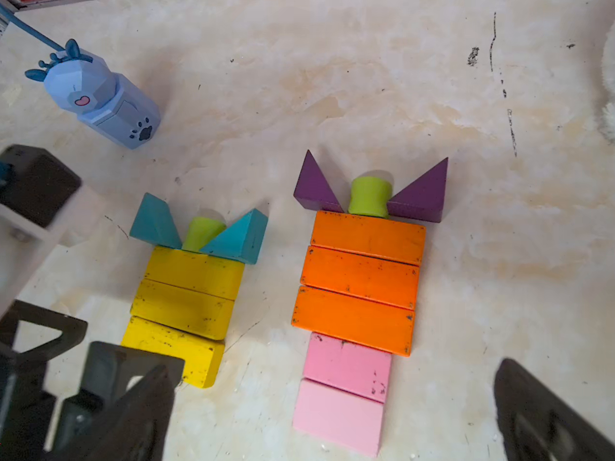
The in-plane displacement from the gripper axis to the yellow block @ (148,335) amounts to 15.3 cm left and 13.0 cm down.
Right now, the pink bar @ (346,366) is 14.6 cm from the gripper tips.
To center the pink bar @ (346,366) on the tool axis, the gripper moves 1.2 cm right and 11.1 cm down.
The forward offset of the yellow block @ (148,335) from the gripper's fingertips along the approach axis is 13.6 cm.
